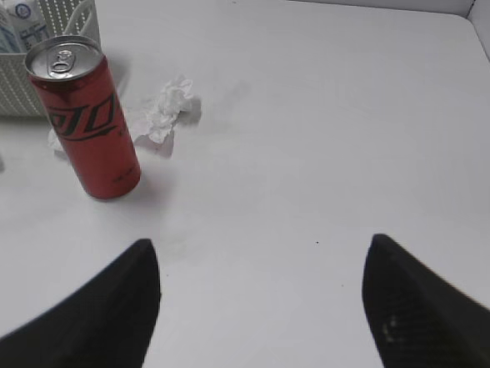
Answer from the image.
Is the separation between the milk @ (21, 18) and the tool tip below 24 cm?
no
